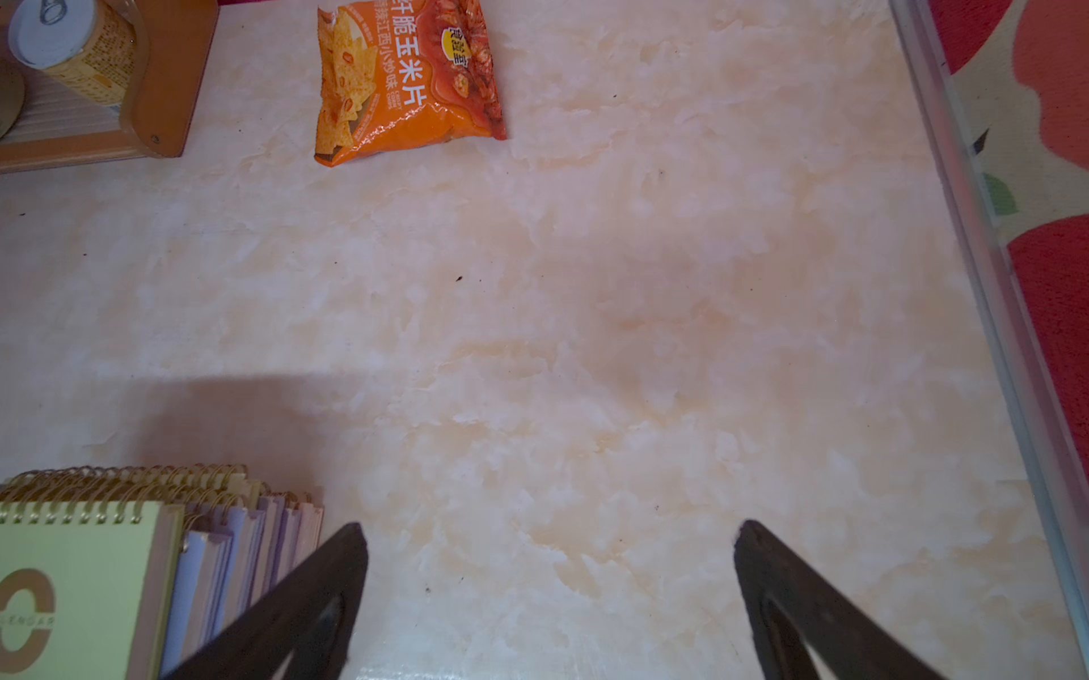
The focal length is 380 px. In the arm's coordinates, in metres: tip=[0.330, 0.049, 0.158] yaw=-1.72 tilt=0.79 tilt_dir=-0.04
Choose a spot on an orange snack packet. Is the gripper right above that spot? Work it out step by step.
Orange snack packet: at (410, 93)
Spot straight below the gripper: (572, 498)
Gap right in the image ≈ -0.115 m
Gap up in the image ≈ 0.260 m
Image right, in the arm's axes = (cos(yaw), sin(yaw)) = (cos(-1.72), sin(-1.72)) = (-0.149, -0.989)
Image up, in the arm's axes = (-sin(yaw), cos(yaw)) = (0.989, -0.149)
Move = gap right × image right + gap up × image up = -0.115 × (-0.149, -0.989) + 0.260 × (0.989, -0.149) = (0.274, 0.075) m
Goal = tip + move = (0.330, 0.049) + (0.274, 0.075) = (0.604, 0.124) m
Length of the move = √(0.274² + 0.075²) = 0.284 m
Lined up (within 0.02 m)? 0.284 ≥ 0.02, so no
